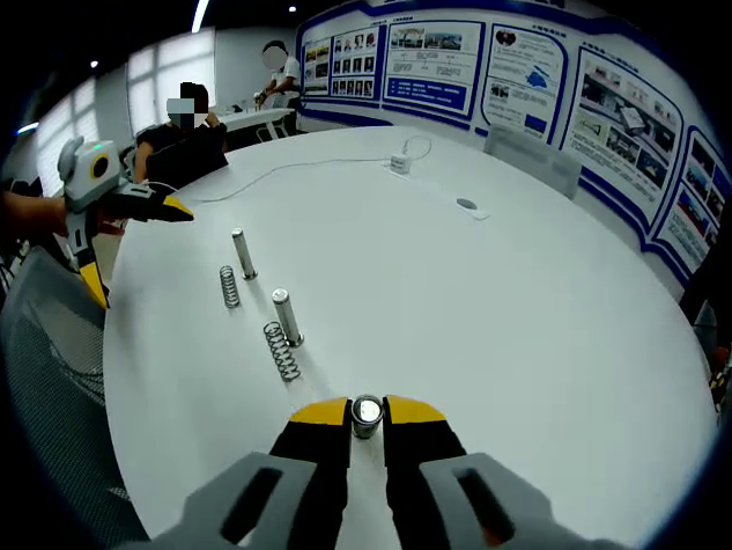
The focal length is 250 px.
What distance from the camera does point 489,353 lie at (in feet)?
0.634

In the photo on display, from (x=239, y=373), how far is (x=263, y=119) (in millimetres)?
2227

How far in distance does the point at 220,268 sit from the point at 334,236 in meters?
0.147

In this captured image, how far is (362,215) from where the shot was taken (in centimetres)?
34.5

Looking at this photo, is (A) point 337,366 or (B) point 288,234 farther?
(B) point 288,234

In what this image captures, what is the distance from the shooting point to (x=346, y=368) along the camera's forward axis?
0.587 ft

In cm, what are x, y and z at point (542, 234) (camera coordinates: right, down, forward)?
(33.6, -8.0, 37.1)

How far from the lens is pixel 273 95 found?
1978 millimetres

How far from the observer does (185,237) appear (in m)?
0.293

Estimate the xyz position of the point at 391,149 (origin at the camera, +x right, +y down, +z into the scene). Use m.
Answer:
(0.072, -0.362, 0.637)

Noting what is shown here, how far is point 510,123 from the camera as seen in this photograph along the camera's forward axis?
145.1 cm

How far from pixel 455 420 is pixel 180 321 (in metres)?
0.266

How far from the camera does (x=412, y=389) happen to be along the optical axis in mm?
169

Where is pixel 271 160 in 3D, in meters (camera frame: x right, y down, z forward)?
(-0.241, -0.293, 0.540)

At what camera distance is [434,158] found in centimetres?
62.3

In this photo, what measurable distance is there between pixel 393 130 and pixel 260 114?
4.939 ft

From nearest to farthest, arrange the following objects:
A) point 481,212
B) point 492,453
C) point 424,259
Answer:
point 492,453
point 424,259
point 481,212

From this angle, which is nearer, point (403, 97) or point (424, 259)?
point (424, 259)

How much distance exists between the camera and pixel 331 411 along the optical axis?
0.084 metres

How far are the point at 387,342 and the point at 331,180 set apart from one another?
34.8 cm

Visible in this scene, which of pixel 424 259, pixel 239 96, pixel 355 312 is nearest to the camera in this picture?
pixel 355 312

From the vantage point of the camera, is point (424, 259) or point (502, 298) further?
point (424, 259)

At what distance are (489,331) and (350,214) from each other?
0.241 meters
